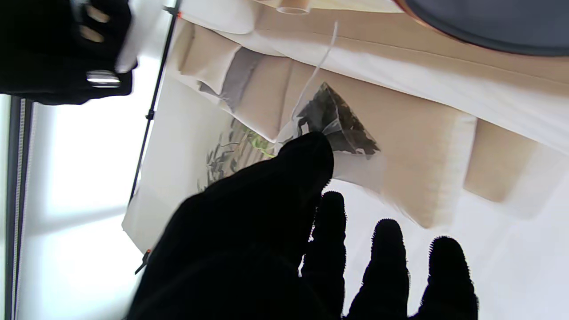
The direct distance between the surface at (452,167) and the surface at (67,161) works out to 1.38 metres.
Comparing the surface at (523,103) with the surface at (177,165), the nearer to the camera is the surface at (523,103).
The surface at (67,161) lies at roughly 1.03 metres from the camera.
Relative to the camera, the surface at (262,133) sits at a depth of 0.66 metres.
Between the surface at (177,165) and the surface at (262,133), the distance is 0.38 metres.
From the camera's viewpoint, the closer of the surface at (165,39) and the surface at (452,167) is the surface at (452,167).
